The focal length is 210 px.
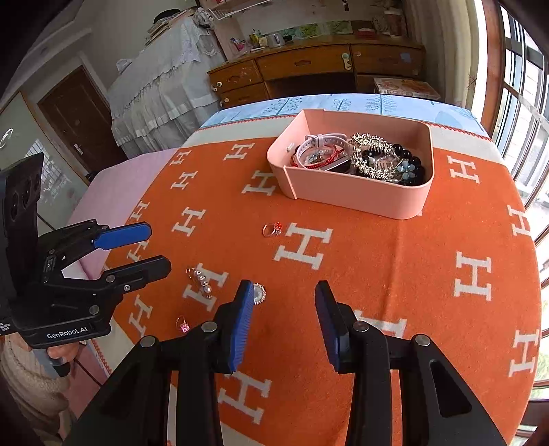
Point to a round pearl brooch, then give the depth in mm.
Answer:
(259, 292), 185 mm

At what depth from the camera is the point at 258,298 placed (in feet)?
0.602

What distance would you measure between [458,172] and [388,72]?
0.863m

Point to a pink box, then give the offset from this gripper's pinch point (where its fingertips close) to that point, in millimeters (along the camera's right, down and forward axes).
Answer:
[360, 196], offset (71, -74, 56)

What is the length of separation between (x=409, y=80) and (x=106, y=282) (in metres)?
1.045

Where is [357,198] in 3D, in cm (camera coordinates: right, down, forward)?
(7.1, -3.6, 19.0)

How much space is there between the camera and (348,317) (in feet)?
0.279

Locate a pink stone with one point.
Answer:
[183, 324]

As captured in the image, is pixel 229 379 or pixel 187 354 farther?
pixel 229 379

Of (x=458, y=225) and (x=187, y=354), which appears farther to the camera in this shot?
(x=458, y=225)

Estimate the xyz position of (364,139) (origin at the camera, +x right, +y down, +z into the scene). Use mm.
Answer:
(99, -117, 223)

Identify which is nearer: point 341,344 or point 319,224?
point 341,344

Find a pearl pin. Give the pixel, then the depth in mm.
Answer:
(201,282), 209 mm

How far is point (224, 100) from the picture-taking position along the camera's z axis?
1104mm

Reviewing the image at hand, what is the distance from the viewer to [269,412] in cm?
12.6

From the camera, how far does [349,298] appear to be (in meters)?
0.163

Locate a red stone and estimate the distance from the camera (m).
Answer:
(273, 229), 0.223 m

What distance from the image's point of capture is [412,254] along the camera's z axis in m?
0.163

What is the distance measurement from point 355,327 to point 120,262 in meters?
0.376

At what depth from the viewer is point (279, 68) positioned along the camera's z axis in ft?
2.752

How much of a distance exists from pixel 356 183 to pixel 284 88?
1.153 m

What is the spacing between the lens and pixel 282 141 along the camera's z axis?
23.9 centimetres
